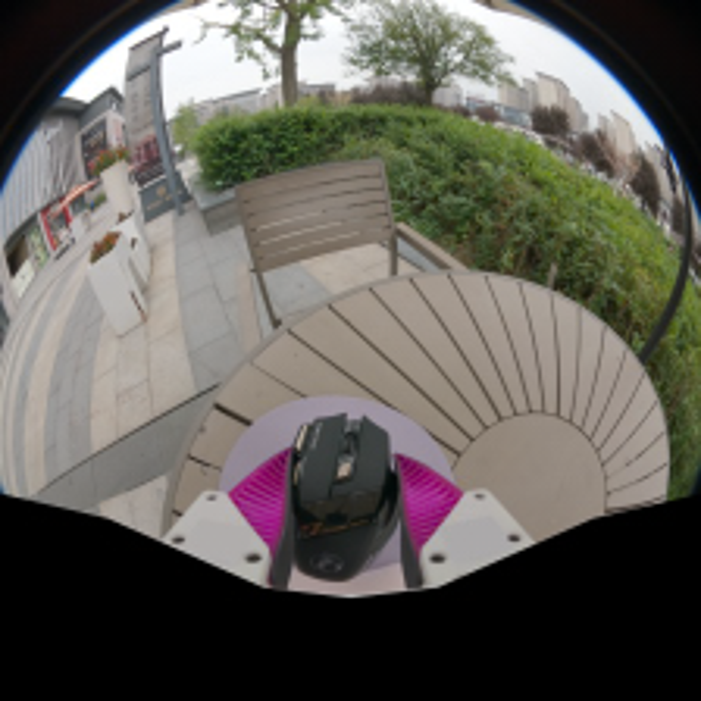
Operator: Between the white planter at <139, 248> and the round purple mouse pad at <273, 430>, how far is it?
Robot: roughly 2.730 metres
